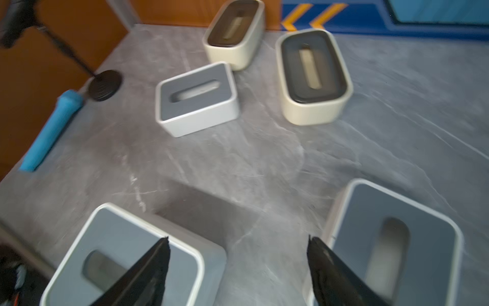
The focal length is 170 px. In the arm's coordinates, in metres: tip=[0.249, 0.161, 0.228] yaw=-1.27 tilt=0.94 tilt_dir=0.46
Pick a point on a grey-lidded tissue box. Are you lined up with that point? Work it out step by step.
Grey-lidded tissue box: pixel (196, 103)
Spot straight below the gripper: (267, 243)
Offset right in the image ≈ -0.132 m
Offset up in the image ≈ 0.248 m
Image right, in the arm's axes = (cos(yaw), sin(yaw)) = (cos(-1.27), sin(-1.27)) = (0.296, -0.955)
Image up, in the arm's axes = (-sin(yaw), cos(yaw)) = (0.955, 0.296)
Move = offset right · image right + offset up · image up = -0.132 · (0.296, -0.955) + 0.248 · (0.955, 0.296) = (0.198, 0.199) m
Target = tip + move = (0.249, 0.161) + (0.198, 0.199) = (0.447, 0.360) m
Distance to move = √(0.198² + 0.199²) = 0.281 m
Lined up (within 0.02 m)? 0.281 ≥ 0.02, so no
